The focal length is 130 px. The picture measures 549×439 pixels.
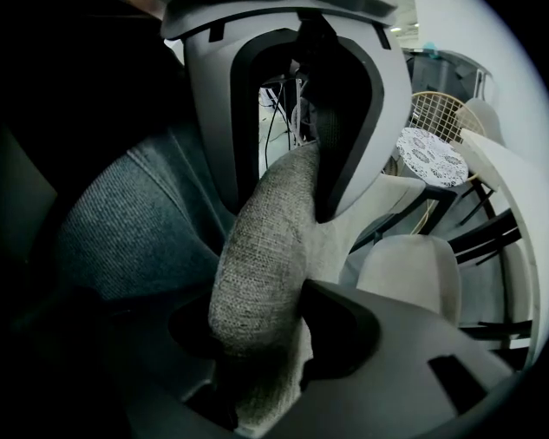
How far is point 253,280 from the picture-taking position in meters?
0.063

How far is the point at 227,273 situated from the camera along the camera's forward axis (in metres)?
0.062

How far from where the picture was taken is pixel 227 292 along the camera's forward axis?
6.0cm

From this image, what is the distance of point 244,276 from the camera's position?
62 millimetres
